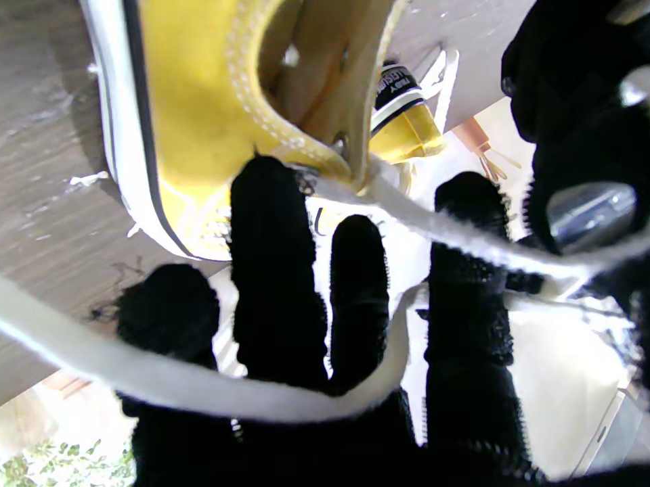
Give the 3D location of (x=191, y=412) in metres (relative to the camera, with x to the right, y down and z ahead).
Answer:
(-0.028, 0.036, 0.078)

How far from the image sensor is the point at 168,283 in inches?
3.19

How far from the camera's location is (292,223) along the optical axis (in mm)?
93

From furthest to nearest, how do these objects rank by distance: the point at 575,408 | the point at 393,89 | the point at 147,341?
the point at 575,408, the point at 393,89, the point at 147,341

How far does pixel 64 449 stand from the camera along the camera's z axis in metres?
0.380

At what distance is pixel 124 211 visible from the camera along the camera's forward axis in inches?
7.72

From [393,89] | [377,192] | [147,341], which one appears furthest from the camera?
[393,89]

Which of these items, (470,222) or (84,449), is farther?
(84,449)

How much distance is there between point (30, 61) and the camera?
10.1 cm

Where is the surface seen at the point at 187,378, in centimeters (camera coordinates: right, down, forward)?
(-2.8, 2.8, 7.7)

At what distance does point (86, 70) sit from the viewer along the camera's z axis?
114 millimetres

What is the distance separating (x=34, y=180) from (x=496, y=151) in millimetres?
657

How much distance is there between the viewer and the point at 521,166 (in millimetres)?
645

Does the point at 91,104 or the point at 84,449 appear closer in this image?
the point at 91,104

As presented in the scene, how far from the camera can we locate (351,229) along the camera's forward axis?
0.386 ft

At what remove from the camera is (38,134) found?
123 millimetres

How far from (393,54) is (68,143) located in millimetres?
180

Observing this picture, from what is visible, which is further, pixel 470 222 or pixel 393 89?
pixel 393 89

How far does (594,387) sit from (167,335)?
29.12 inches

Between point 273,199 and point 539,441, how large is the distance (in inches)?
26.02

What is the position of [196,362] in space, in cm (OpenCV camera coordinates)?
(-2.8, 2.6, 8.1)

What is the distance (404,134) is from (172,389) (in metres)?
0.185
